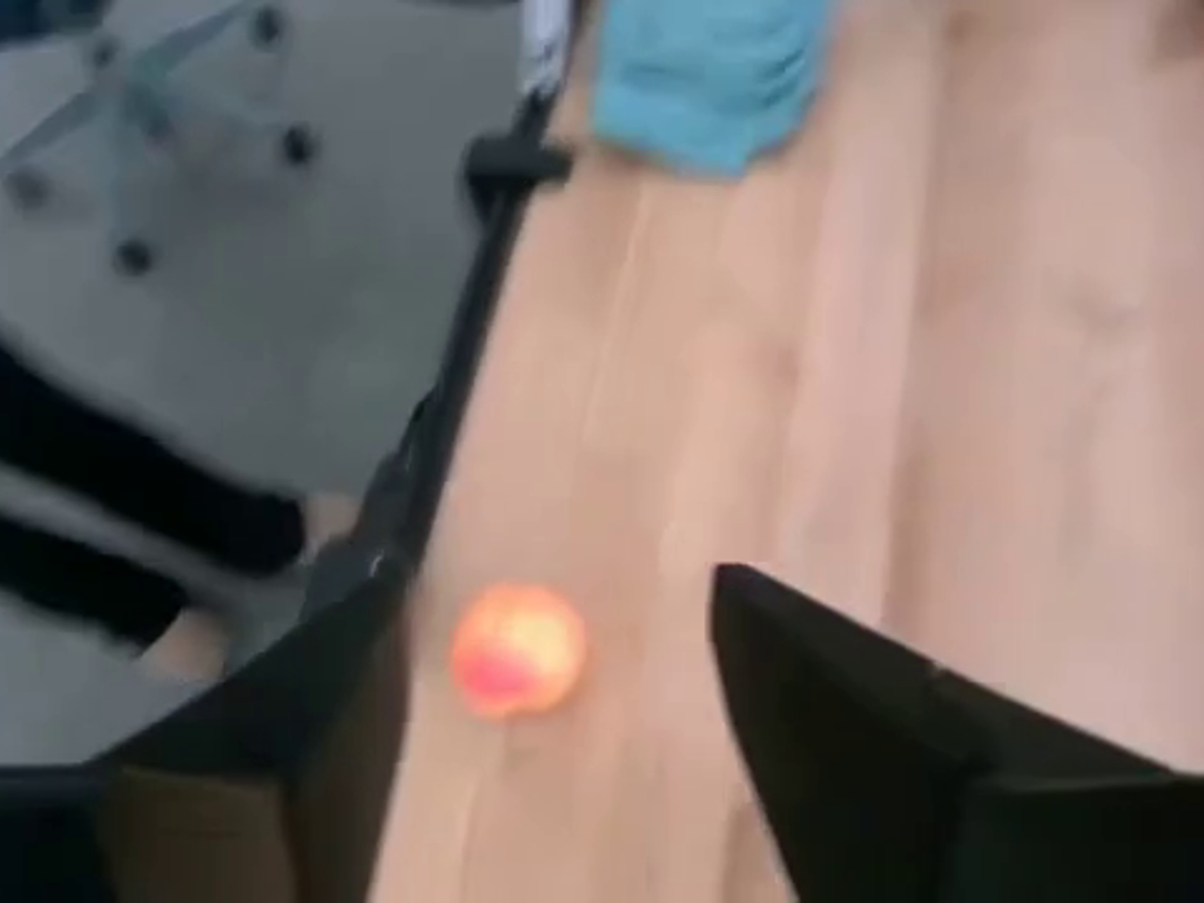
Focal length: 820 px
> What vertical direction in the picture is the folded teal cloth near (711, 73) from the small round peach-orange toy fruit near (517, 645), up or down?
up
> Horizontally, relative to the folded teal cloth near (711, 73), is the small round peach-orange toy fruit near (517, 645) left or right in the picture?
left
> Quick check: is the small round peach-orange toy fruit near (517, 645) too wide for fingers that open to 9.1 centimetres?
no
